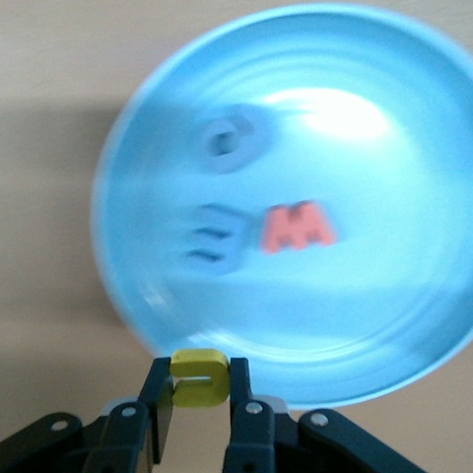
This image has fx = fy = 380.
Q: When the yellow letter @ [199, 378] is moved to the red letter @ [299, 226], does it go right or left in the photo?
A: Right.
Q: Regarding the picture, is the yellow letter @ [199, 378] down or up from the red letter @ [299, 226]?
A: Down.
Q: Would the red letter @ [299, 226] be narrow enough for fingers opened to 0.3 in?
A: No.
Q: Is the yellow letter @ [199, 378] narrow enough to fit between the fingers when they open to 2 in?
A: Yes.
